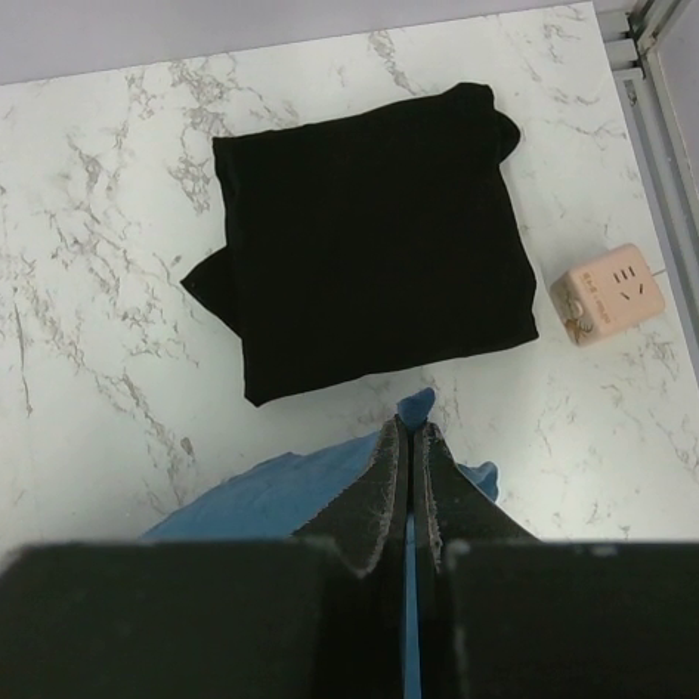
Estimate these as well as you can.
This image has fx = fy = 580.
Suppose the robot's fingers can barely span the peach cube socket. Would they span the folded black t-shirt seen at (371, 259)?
no
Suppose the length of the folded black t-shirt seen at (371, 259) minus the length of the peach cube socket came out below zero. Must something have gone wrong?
yes
